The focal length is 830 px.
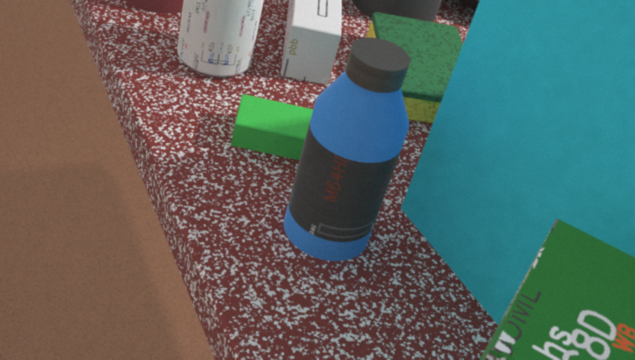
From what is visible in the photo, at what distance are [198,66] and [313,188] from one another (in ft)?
0.57

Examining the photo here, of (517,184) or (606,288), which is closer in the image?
(606,288)

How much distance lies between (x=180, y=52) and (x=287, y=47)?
0.245ft

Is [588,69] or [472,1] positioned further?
[472,1]

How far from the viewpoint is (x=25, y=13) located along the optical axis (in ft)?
6.90

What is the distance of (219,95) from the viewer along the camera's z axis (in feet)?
1.84

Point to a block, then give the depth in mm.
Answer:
[271, 127], 514 mm

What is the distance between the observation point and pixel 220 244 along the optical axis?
452mm

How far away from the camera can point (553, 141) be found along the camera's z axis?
395 mm

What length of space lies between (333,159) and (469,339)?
121 millimetres

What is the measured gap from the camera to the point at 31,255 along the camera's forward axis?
149.9 centimetres

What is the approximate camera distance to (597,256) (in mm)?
293

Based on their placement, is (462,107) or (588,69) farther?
(462,107)

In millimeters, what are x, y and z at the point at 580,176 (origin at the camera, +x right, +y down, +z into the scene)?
(123, -2, 384)

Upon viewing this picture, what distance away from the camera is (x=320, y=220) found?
444 mm

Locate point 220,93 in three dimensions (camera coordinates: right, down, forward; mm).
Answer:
(-66, -59, 563)

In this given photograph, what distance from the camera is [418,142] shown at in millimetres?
570

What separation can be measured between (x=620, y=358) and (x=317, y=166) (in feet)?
0.67
